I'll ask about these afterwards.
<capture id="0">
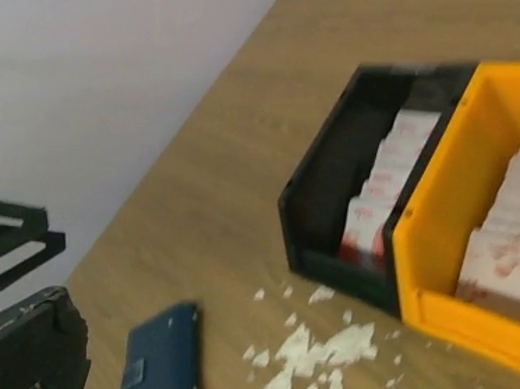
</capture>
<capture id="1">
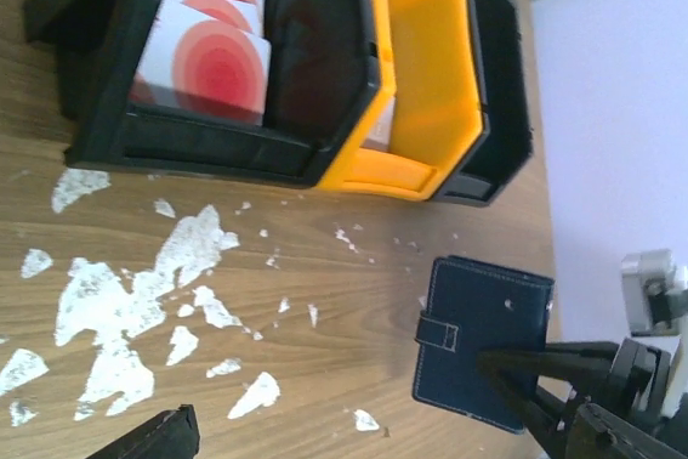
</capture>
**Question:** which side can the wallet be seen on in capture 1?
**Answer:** Right

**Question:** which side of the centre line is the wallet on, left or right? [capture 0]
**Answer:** Left

